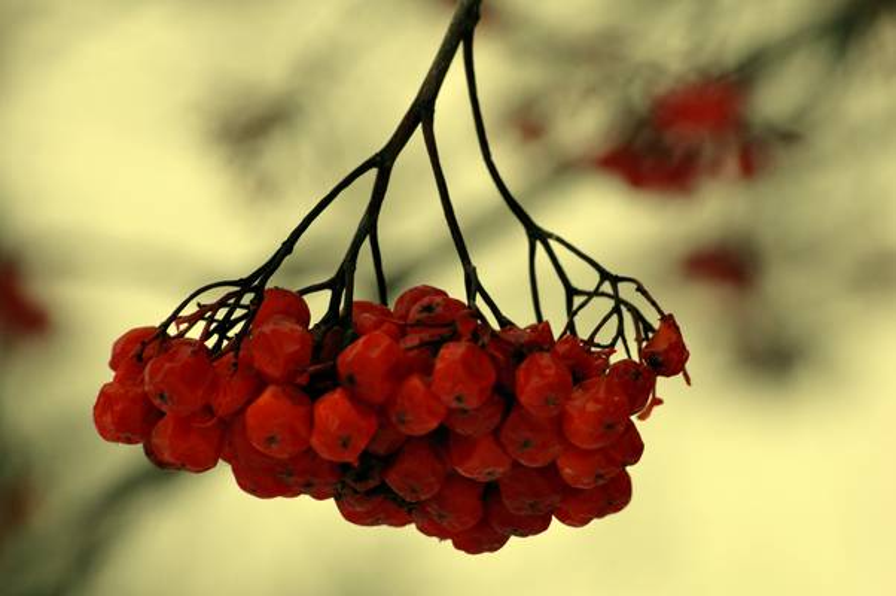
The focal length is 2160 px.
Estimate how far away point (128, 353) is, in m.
0.26
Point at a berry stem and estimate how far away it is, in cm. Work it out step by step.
Pixel: (552, 237)
Endpoints: (463, 40), (627, 350)
Size in pixels = √((627 − 463)² + (350 − 40)²) = 351 px
Actual size ≈ 4.3 cm
Depth = focal length × actual size / size in pixels = 2160 × 4.3 / 351 = 26.5 cm
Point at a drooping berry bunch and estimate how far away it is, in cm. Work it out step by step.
Pixel: (398, 416)
Endpoints: (98, 398), (634, 429)
Size in pixels = √((634 − 98)² + (429 − 398)²) = 537 px
Actual size ≈ 6.1 cm
Depth = focal length × actual size / size in pixels = 2160 × 6.1 / 537 = 24.5 cm
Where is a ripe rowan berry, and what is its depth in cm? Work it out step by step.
Pixel: (259, 465)
Endpoints: (225, 437), (296, 495)
Size in pixels = √((296 − 225)² + (495 − 437)²) = 92 px
Actual size ≈ 1.1 cm
Depth = focal length × actual size / size in pixels = 2160 × 1.1 / 92 = 25.8 cm
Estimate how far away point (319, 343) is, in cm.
24.9
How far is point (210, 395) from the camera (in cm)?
24.8
